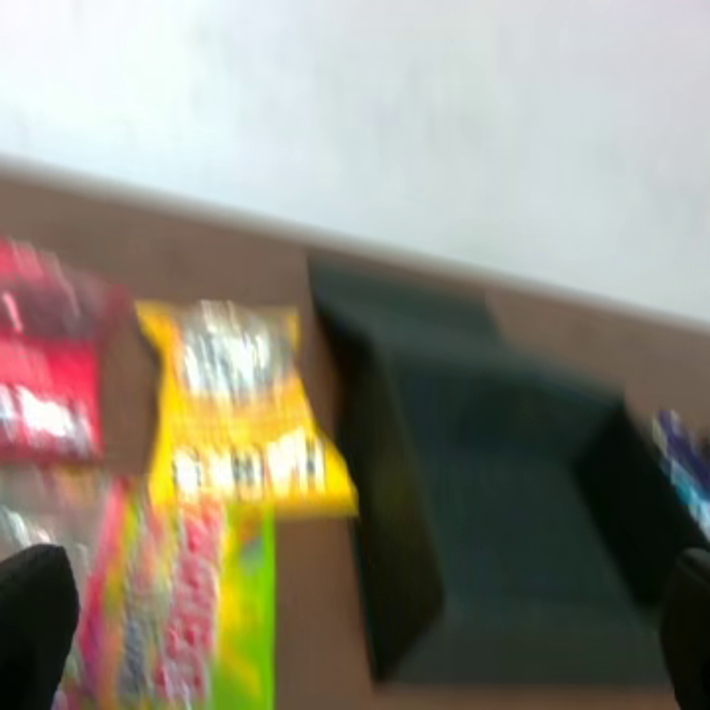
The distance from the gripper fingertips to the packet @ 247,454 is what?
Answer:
27.1 cm.
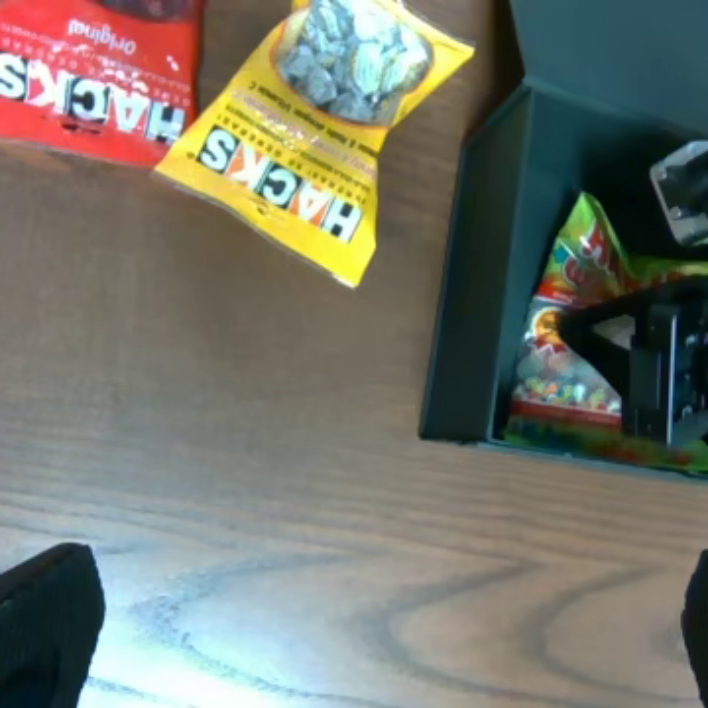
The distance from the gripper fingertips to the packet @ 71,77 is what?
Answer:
30.8 cm.
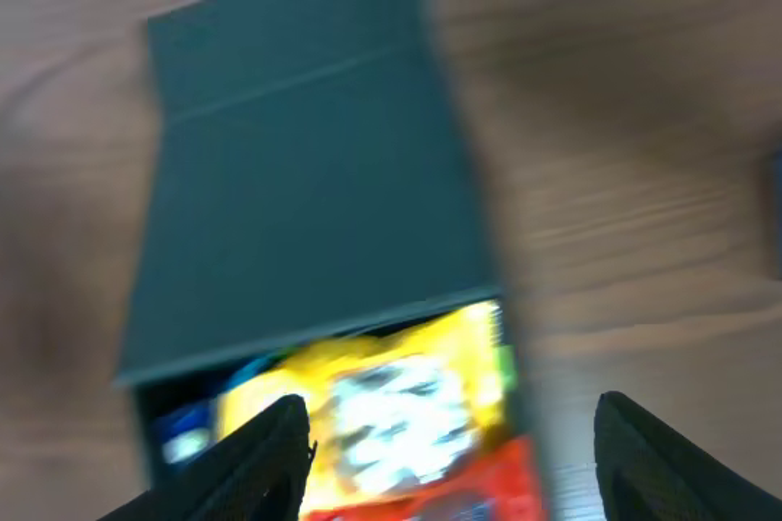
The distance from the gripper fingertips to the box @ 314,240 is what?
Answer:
17.2 cm.
